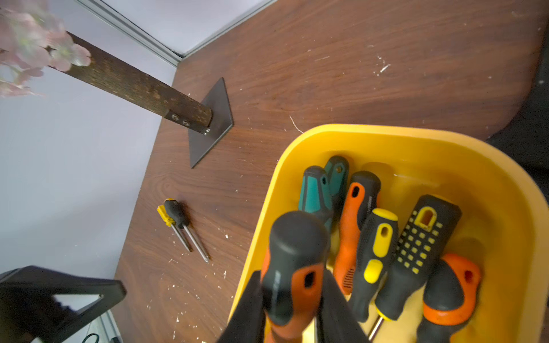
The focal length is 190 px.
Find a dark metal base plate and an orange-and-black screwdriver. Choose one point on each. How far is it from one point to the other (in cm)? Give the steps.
Dark metal base plate: at (212, 124), depth ~ 41.2 cm
Orange-and-black screwdriver: at (297, 258), depth ~ 6.4 cm
Difference in the image plane ~ 20.1 cm
Depth difference = 41.2 - 6.4 = 34.8 cm
Distance = sqrt(difference in the image plane**2 + depth difference**2) = sqrt(20.1**2 + 34.8**2) = 40.2 cm
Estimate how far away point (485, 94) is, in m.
0.156
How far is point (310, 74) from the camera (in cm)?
28.1
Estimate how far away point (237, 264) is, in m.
0.277
